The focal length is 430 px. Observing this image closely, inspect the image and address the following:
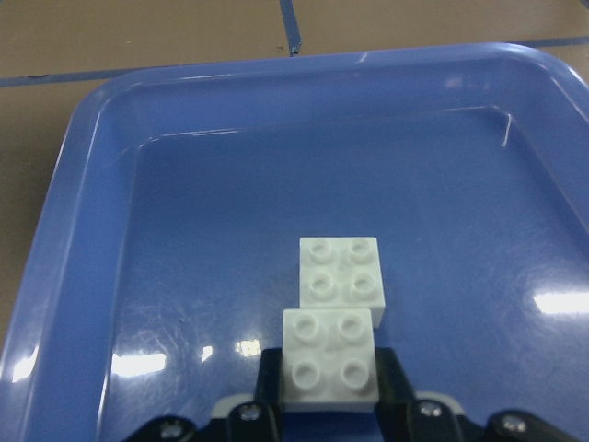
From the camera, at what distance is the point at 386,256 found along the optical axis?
7.65 inches

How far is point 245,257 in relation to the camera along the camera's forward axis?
195 millimetres

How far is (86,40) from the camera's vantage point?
318 mm

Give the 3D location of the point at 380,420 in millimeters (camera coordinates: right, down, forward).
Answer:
(23, 59, 123)

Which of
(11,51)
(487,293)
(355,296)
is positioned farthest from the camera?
(11,51)

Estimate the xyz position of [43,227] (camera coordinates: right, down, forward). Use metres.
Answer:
(-0.104, 0.004, 0.173)

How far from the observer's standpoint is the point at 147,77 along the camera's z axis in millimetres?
229

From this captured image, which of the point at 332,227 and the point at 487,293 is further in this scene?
the point at 332,227

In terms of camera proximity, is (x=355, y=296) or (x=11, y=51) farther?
(x=11, y=51)

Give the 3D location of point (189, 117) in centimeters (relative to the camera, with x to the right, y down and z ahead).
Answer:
(-6.2, -5.7, 24.0)

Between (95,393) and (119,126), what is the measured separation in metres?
0.14

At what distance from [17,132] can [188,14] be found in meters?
0.16

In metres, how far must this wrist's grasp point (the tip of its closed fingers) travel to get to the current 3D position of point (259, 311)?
0.04

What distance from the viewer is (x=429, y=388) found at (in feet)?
0.52

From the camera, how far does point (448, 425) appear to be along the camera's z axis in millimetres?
103

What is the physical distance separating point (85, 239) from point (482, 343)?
6.67 inches

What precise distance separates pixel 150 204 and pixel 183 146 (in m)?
0.04

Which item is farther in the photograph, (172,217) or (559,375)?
(172,217)

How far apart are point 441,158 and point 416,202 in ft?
0.12

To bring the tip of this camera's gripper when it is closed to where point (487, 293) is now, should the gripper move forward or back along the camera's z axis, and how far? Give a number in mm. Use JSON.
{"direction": "forward", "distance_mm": 22}

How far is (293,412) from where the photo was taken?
153 millimetres

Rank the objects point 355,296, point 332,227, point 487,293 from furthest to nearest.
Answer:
1. point 332,227
2. point 487,293
3. point 355,296

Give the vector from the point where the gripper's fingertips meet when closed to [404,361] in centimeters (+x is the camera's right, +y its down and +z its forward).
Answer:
(3.0, -0.5, 0.5)

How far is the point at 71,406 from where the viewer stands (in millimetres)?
148

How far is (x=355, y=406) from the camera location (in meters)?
0.13

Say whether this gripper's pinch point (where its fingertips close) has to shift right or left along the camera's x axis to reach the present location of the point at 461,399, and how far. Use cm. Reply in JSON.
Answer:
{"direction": "right", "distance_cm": 4.8}

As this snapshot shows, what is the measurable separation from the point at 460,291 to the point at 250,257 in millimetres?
93
